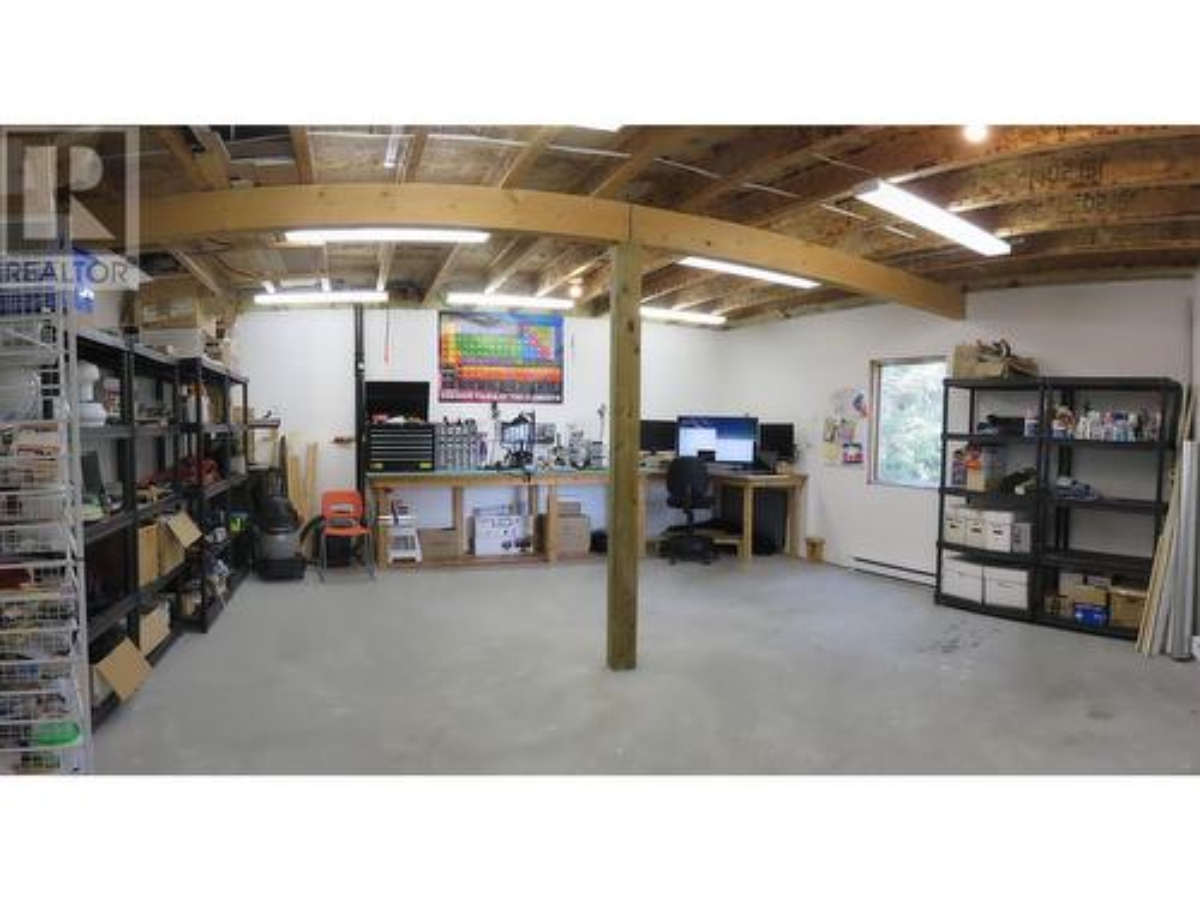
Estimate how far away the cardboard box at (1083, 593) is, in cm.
489.3
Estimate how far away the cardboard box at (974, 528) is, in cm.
543.0
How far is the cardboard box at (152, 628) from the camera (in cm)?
396.7
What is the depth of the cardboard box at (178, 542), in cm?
424.2
